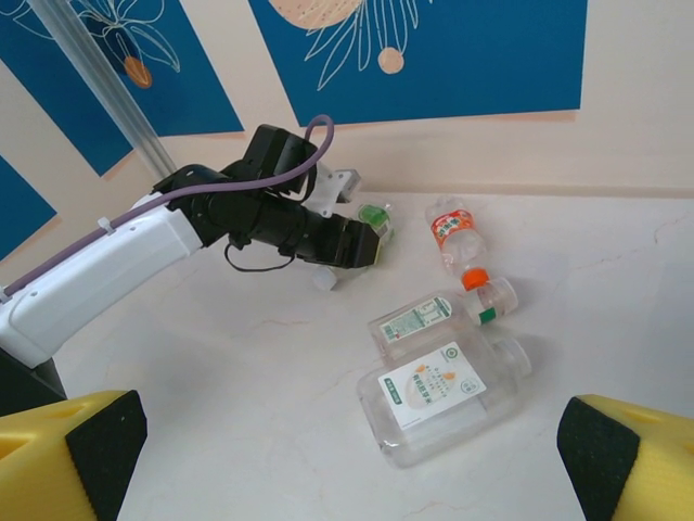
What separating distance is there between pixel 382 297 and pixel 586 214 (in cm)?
28.9

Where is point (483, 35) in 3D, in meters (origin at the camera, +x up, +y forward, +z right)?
(0.262, 0.493, 0.161)

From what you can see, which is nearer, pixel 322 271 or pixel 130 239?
pixel 130 239

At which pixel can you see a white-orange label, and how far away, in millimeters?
(439, 389), 398 millimeters

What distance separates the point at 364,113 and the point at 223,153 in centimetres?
34.0

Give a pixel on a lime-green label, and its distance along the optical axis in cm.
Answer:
(376, 217), 59.6 cm

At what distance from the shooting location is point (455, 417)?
389 millimetres

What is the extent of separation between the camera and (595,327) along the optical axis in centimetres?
44.5

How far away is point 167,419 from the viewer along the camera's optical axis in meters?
0.531

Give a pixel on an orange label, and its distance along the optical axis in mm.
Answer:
(452,230), 530 mm

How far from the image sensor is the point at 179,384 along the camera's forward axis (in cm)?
56.6

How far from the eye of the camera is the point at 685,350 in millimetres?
403

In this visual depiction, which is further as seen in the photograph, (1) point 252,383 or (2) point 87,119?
(2) point 87,119

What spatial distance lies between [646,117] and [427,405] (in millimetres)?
413

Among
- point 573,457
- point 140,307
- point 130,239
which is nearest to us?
point 573,457

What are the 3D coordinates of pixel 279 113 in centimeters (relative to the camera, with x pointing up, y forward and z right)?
(24.5, 70.9, -10.9)

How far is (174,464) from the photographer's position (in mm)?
484

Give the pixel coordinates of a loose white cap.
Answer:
(326, 280)

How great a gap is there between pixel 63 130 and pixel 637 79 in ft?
2.917

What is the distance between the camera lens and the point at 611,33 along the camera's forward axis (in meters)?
0.440

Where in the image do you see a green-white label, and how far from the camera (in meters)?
(425, 319), 0.450 meters

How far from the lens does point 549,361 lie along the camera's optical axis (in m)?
0.434
